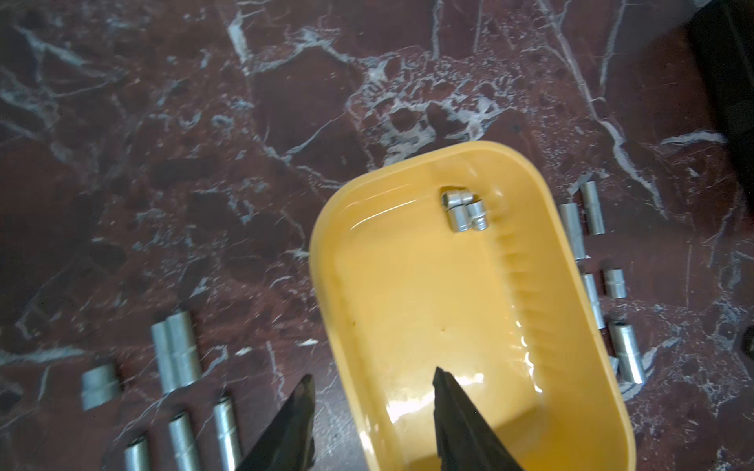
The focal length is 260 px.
[INFO] TCP to the box seen at (440, 314) along tool axis (centimeters): 11
[INFO] sideways offset of the box seen at (440, 314) from fingertips (centimeters; count right as positive): 5
